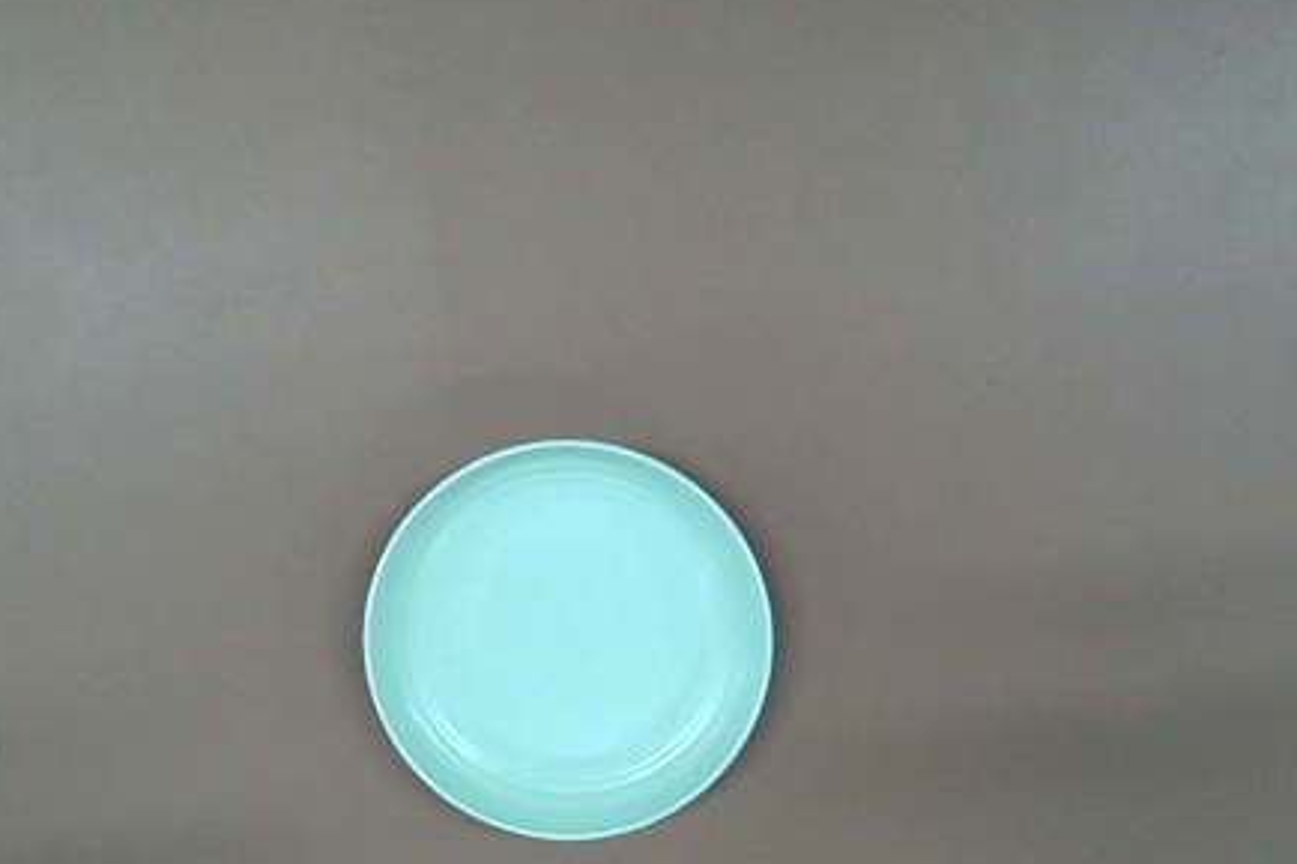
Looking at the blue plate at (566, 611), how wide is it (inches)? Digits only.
7.8
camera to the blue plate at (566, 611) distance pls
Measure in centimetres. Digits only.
58.0
